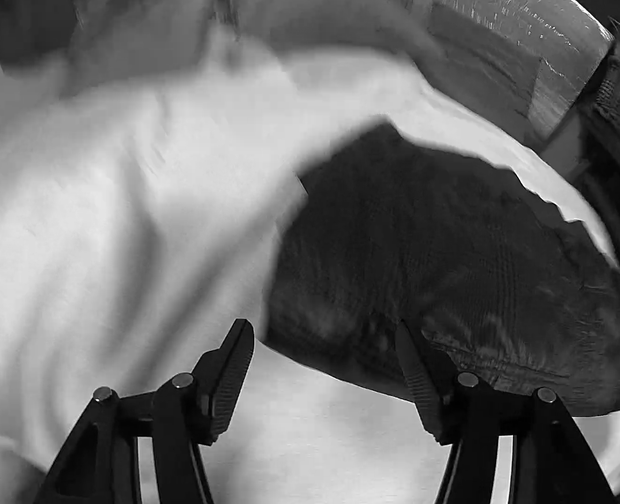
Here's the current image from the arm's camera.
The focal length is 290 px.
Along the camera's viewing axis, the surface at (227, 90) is 37 centimetres out.
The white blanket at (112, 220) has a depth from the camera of 20 centimetres.
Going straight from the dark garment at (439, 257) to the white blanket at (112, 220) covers 25 centimetres.
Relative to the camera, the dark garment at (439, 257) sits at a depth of 17 centimetres.
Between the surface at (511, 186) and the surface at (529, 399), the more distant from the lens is the surface at (511, 186).
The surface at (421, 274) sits 16 centimetres from the camera.
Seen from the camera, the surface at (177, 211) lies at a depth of 22 centimetres.
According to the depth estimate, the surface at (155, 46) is 35 centimetres from the camera.
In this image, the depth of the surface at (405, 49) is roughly 43 centimetres.
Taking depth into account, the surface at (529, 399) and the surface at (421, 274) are 11 centimetres apart.
